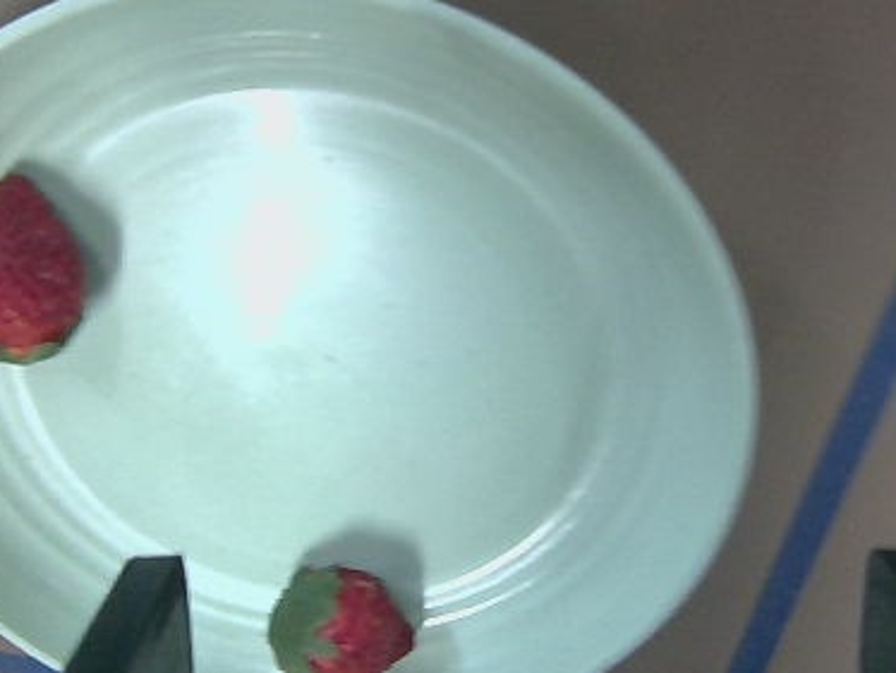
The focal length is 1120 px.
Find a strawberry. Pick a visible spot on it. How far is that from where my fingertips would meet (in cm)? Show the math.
Where the fingertips would meet: at (524, 575), depth ≈ 15.9 cm
Strawberry: at (336, 623), depth ≈ 26.7 cm
Forward = object depth − fingertip depth = 26.7 − 15.9 = 10.8 cm
Right of the fingertips ≈ -3.7 cm
Down from the fingertips ≈ 3.8 cm
Distance = √(forward² + right² + down²) = √(10.8² + (-3.7)² + 3.8²) = 12.0 cm
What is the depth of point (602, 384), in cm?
24.6
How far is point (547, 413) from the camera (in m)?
0.253
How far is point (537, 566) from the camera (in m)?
0.272
